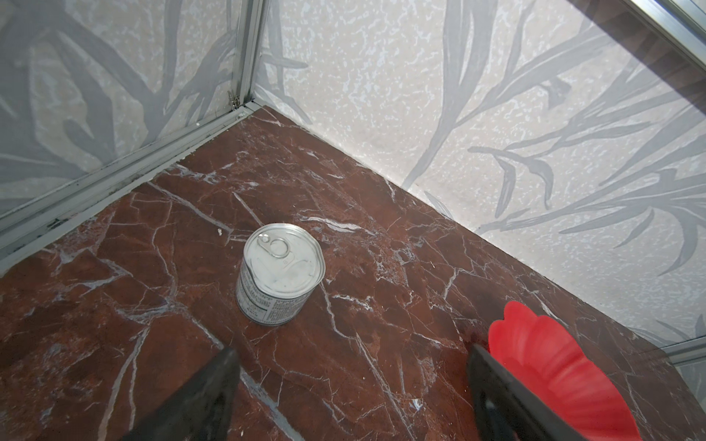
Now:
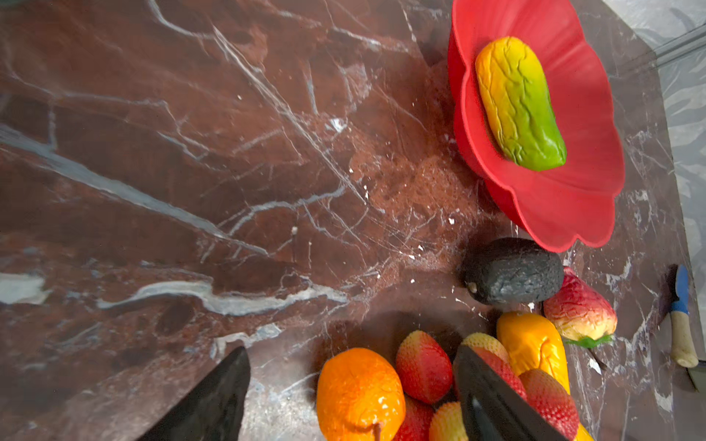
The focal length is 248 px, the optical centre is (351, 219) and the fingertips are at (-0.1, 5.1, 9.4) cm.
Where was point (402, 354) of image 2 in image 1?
out of view
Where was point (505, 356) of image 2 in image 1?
out of view
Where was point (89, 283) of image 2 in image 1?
out of view
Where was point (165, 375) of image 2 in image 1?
out of view
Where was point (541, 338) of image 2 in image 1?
out of view
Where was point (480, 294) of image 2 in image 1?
out of view
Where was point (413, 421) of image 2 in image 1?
out of view
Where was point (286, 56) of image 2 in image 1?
[389, 351]
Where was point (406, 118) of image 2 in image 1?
[461, 402]
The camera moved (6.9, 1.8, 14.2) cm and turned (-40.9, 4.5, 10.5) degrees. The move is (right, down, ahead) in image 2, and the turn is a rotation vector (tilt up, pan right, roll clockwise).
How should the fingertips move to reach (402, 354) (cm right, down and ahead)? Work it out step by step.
In image 1: out of view, so can't triangulate
Estimated depth ≈ 16.5 cm
Right of the camera ≈ 3.3 cm
Down from the camera ≈ 8.4 cm
Offset = (right, down, depth) - fingertips = (3.3, 8.4, 16.5) - (-0.1, 5.1, 9.4) = (3.4, 3.3, 7.1) cm
Between the fingers? no
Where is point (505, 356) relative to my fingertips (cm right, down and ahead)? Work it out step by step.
In image 1: out of view, so can't triangulate
Estimated depth ≈ 18.1 cm
Right of the camera ≈ 11.3 cm
Down from the camera ≈ 9.4 cm
Offset = (right, down, depth) - fingertips = (11.3, 9.4, 18.1) - (-0.1, 5.1, 9.4) = (11.4, 4.3, 8.7) cm
Between the fingers? no
